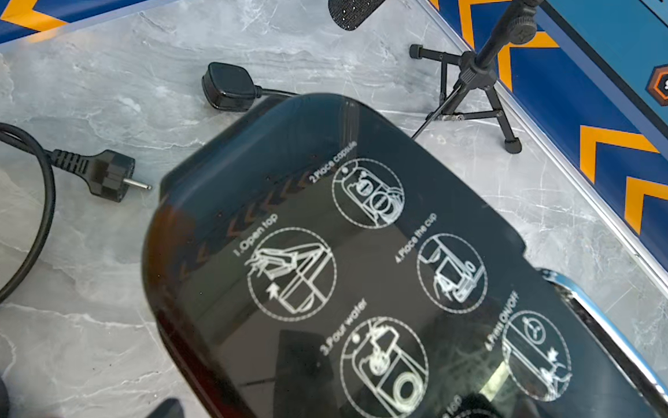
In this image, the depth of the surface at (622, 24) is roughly 411 mm.
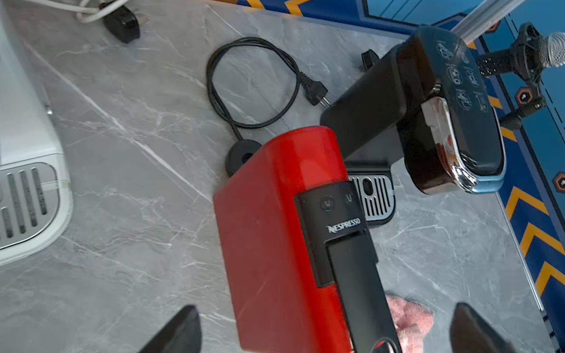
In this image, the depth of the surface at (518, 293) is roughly 605 mm.
